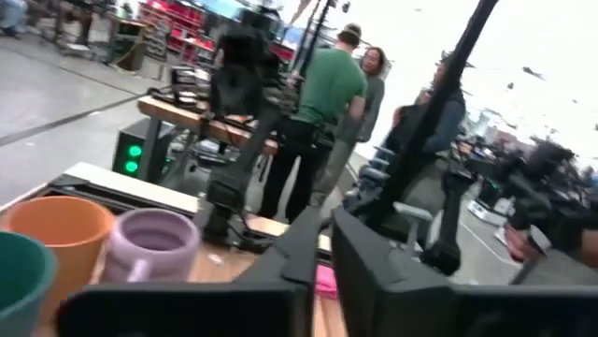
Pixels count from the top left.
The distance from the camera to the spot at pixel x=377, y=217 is seventy-four centimetres.
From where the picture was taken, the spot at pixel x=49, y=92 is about three hundred thirty-one centimetres away.
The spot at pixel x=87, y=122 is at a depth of three hundred two centimetres.
